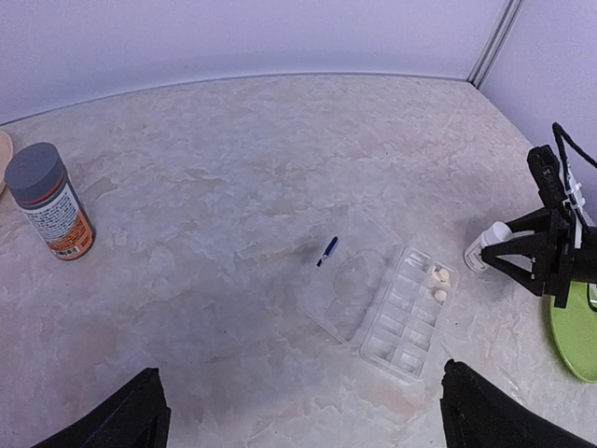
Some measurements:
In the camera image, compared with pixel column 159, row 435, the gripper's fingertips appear higher.
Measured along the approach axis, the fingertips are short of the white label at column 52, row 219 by 13.5 centimeters.
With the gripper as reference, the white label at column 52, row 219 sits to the left.
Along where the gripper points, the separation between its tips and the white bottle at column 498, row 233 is 20.4 centimeters.
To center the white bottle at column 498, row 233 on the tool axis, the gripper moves 20.8 centimeters right and 5.5 centimeters down.
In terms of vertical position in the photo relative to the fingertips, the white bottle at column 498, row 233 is further up.
